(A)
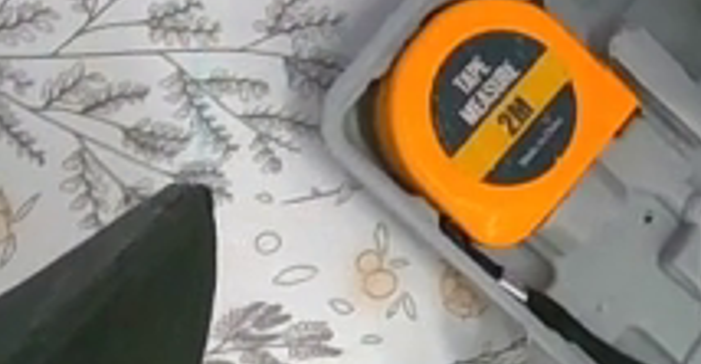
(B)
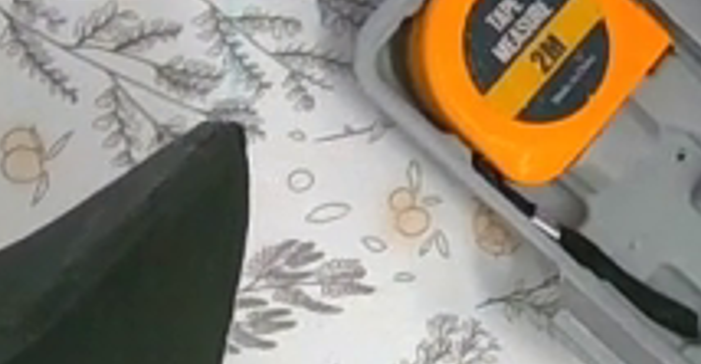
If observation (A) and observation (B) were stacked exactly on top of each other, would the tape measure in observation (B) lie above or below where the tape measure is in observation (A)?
above

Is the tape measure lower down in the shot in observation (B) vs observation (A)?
no

